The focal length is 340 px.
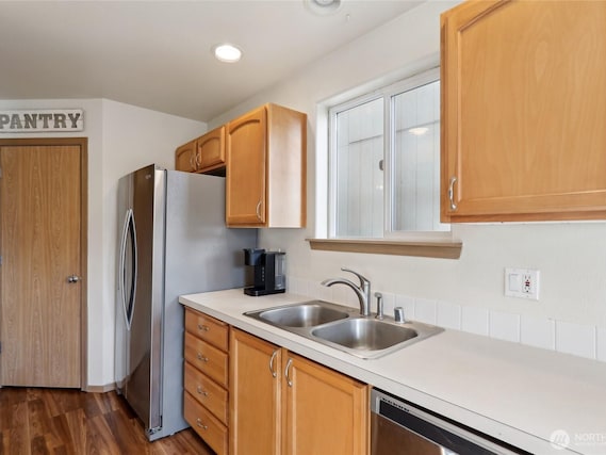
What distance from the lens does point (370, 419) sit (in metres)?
1.03

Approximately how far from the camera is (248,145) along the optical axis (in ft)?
6.89

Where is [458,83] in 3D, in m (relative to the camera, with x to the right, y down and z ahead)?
(0.51, -0.47, 1.09)

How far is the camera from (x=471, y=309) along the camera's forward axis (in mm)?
1373

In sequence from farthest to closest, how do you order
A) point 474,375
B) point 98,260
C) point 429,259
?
1. point 98,260
2. point 429,259
3. point 474,375

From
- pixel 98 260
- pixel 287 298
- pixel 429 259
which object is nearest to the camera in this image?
pixel 429 259

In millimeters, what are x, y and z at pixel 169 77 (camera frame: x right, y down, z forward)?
(-913, -1032, 2319)

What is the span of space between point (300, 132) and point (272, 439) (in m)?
1.65

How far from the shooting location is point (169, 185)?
6.80ft

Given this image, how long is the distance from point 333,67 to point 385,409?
1793 mm

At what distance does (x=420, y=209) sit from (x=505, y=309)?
61 centimetres

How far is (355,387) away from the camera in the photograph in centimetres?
107

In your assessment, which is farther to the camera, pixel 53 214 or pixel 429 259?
pixel 53 214

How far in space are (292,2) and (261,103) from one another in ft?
3.48

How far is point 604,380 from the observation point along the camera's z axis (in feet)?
3.07

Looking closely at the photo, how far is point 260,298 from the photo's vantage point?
206cm

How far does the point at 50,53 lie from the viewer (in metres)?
2.01

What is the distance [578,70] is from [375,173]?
1.11 meters

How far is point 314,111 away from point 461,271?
1296 mm

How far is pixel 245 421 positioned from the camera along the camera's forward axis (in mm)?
1577

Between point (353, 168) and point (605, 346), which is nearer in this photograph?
point (605, 346)

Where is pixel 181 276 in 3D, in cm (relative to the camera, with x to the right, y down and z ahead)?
(-76, 31, 212)

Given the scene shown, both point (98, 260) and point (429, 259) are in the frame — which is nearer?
point (429, 259)
